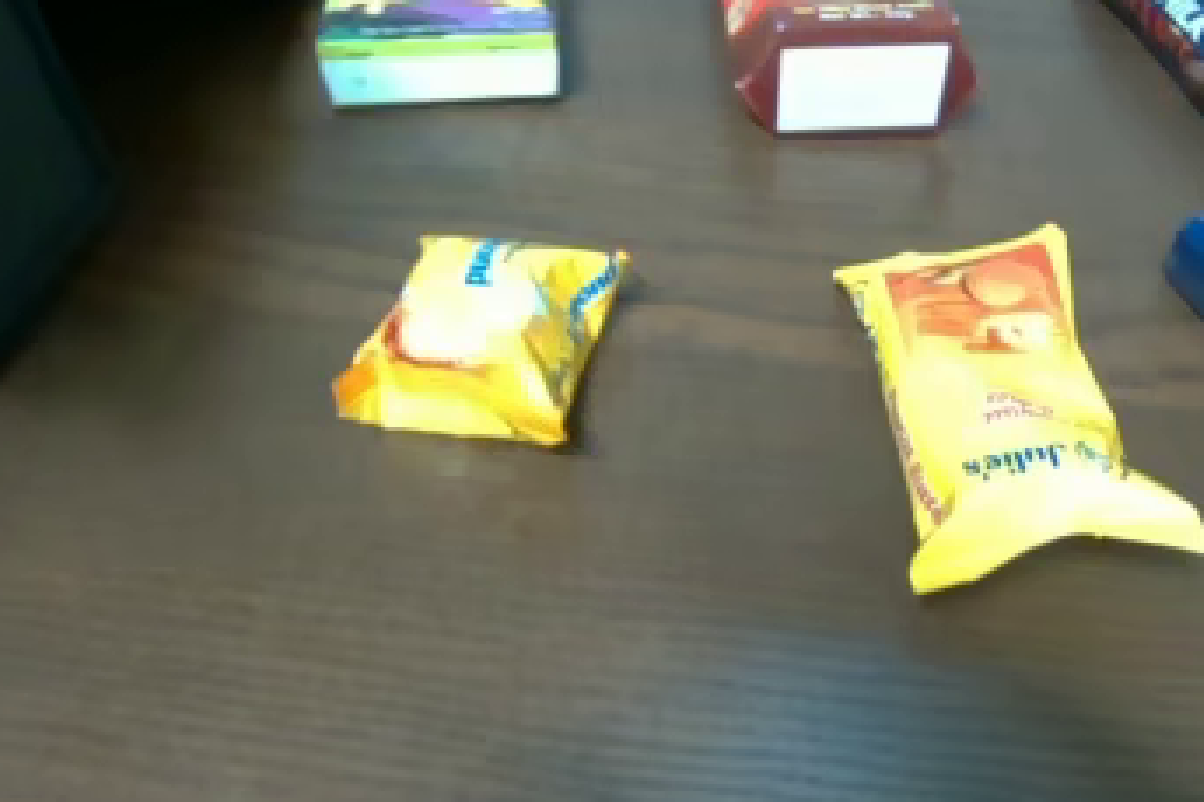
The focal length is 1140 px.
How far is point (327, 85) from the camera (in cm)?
39.7
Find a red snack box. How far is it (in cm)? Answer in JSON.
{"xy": [845, 47], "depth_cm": 35.9}
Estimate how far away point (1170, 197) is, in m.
0.369
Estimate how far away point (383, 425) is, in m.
0.289
